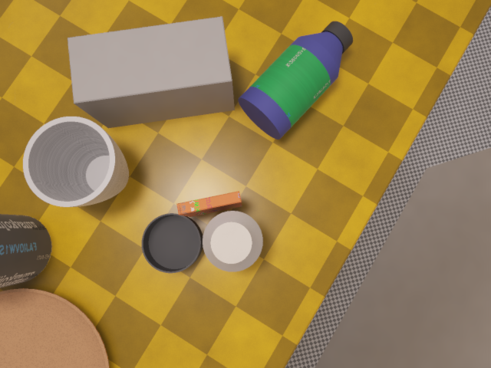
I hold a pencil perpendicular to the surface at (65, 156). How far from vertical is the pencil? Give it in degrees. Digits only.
79
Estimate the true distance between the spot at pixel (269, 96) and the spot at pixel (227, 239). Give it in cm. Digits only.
13.8
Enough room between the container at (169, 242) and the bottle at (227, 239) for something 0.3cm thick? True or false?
true
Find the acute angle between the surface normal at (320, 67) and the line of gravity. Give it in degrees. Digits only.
25
